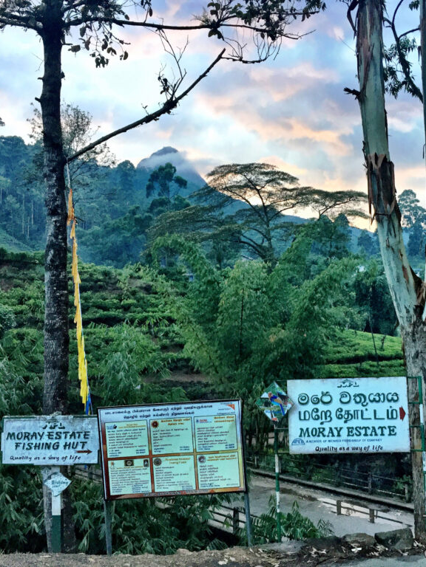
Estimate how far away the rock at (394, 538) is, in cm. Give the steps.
Edges: (376, 541), (413, 535)
Real span ≈ 31.5 cm
Span in pixels = √((413 − 376)² + (541 − 535)²) = 37 px
Focal length ≈ 580 px
Distance = focal length × real span ÷ span in pixels = 580 × 31.5 ÷ 37 = 493.8 cm
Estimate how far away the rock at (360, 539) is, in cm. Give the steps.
Edges: (342, 539), (375, 539)
Real span ≈ 27.1 cm
Span in pixels = 375 − 342 = 33 px
Distance = focal length × real span ÷ span in pixels = 580 × 27.1 ÷ 33 = 476.3 cm
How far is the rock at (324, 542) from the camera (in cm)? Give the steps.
Edges: (307, 544), (340, 540)
Real span ≈ 27.5 cm
Span in pixels = √((340 − 307)² + (544 − 540)²) = 33 px
Distance = focal length × real span ÷ span in pixels = 580 × 27.5 ÷ 33 = 483.3 cm
